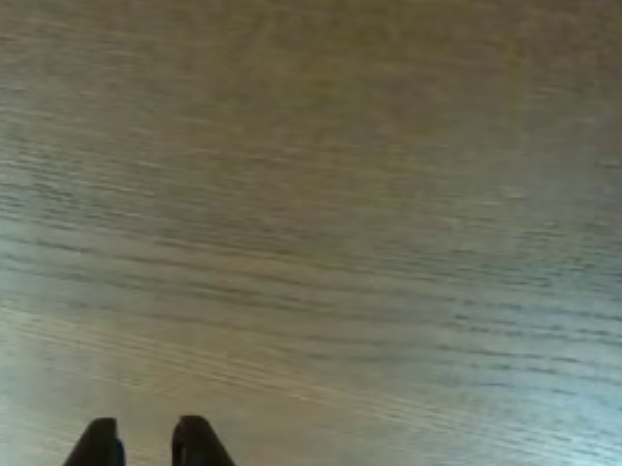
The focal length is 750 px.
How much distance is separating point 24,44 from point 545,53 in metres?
0.144

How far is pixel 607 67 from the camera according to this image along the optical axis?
207 millimetres

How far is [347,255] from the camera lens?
0.235 m

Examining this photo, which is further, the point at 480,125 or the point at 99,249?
the point at 99,249

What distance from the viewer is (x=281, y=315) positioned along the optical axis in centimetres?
24.5

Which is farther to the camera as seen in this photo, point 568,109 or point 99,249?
point 99,249

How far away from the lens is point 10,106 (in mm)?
217

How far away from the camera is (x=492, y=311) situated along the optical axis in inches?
9.47

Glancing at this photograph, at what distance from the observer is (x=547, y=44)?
0.205 m

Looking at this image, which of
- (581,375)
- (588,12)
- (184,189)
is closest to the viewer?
(588,12)

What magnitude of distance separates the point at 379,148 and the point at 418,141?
11 millimetres

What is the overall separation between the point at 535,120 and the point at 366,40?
5.0 centimetres

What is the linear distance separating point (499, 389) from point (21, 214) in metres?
0.162

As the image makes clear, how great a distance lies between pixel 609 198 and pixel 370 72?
74 mm

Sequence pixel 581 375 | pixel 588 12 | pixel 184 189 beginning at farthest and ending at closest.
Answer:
pixel 581 375 > pixel 184 189 > pixel 588 12

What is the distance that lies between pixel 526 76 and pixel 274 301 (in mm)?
99

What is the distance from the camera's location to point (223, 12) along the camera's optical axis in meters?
0.203

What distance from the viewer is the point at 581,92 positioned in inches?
8.29

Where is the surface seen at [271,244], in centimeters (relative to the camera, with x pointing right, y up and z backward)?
(-1.3, -0.3, -23.4)

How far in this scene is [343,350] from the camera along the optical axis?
25.0cm

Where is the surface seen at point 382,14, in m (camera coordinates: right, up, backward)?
(0.018, 0.058, -0.202)

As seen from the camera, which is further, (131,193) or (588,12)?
(131,193)

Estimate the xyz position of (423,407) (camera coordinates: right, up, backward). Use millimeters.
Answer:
(35, -56, -258)
